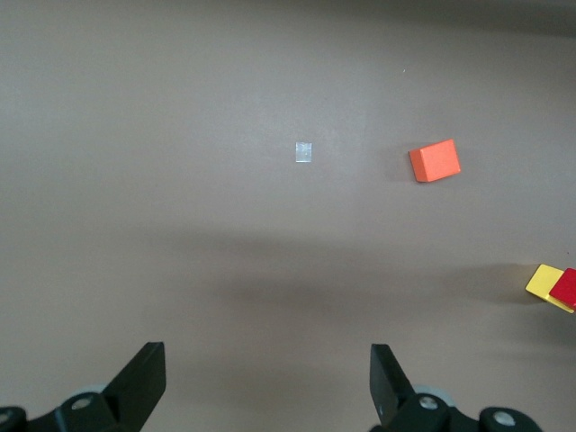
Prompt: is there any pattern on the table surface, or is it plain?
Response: plain grey, no pattern

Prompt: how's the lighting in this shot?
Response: dim, with soft shadows

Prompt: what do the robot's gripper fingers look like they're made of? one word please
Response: plastic

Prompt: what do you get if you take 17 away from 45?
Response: 28

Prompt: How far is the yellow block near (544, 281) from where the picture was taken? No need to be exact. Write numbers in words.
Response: five hundred forty-two millimetres

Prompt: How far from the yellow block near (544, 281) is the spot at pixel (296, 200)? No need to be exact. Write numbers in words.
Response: four hundred ten millimetres

